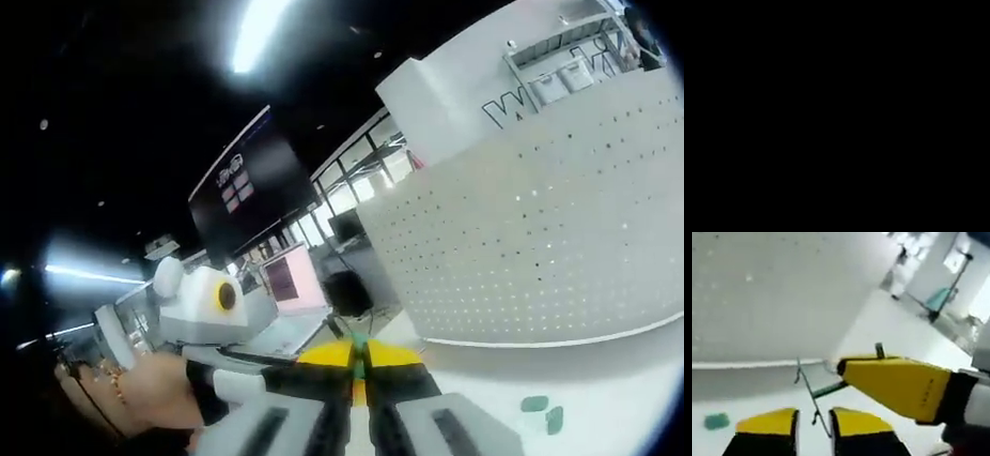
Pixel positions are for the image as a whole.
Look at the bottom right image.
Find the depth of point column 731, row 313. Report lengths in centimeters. 36.9 cm.
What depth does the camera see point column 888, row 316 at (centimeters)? 147.0 cm.
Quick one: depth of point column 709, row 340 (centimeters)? 37.9 cm.
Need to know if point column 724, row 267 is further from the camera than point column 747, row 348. No.
